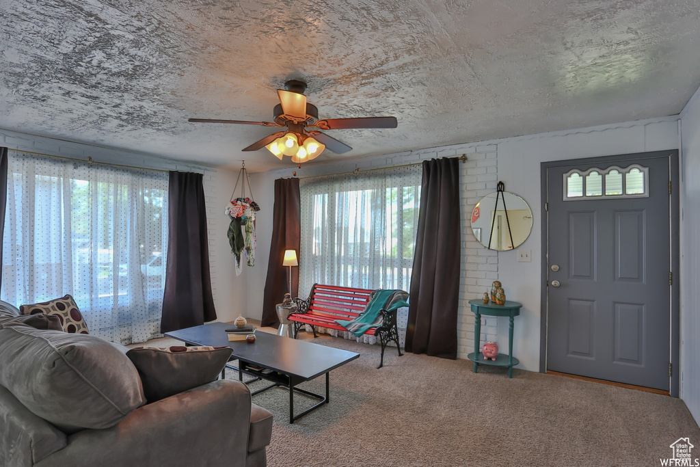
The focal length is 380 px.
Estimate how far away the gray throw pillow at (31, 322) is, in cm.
192.7
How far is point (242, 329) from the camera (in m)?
3.450
